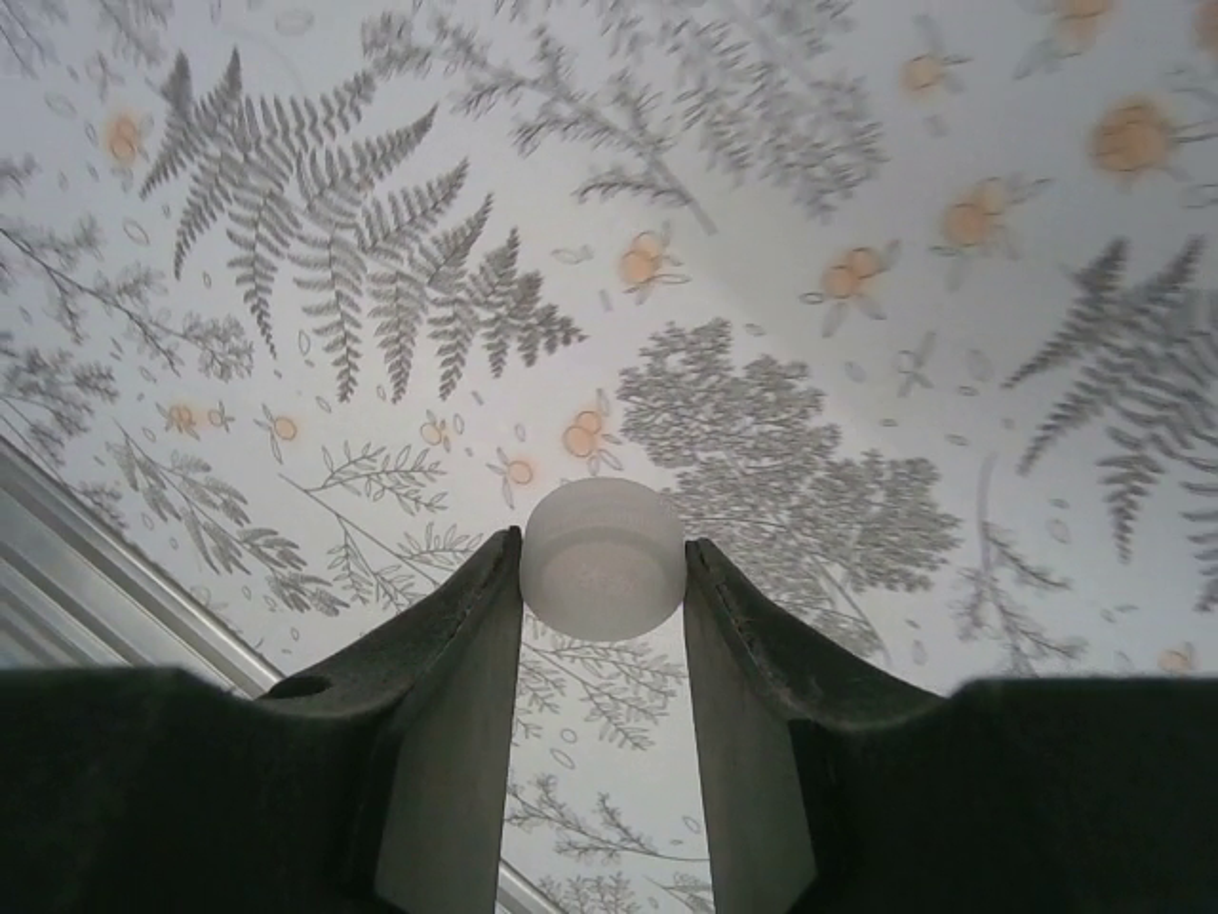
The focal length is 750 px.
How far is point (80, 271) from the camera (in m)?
0.266
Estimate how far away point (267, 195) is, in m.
0.246
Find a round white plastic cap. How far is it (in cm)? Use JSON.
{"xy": [602, 562], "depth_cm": 13.4}
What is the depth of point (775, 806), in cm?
6.5
